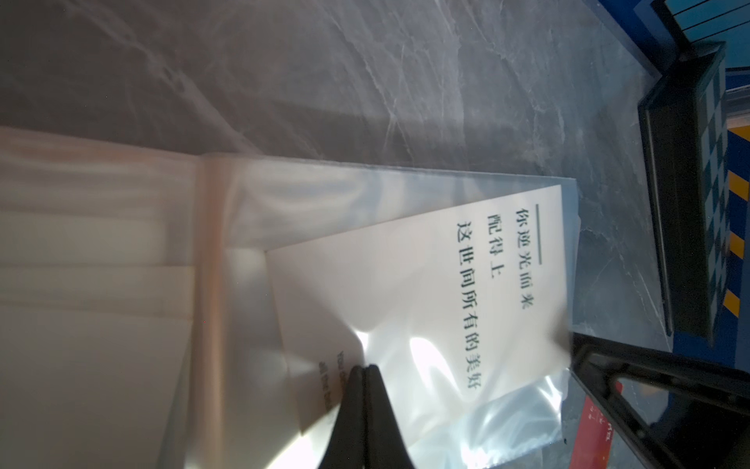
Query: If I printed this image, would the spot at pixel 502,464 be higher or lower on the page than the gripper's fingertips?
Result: Lower.
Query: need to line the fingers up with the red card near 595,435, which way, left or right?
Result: Right.
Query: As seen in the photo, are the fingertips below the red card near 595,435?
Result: No.
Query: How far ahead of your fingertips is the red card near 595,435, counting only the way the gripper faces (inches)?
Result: 3.2 inches.
